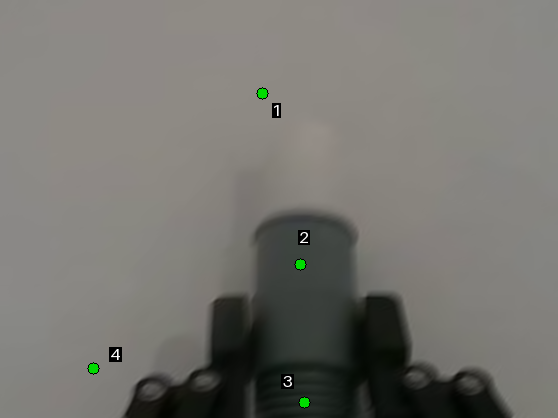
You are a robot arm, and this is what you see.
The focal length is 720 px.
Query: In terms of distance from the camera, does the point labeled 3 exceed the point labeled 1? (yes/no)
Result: No
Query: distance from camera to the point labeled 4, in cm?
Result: Roughly 16.3cm
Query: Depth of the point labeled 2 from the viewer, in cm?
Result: Roughly 15.8cm
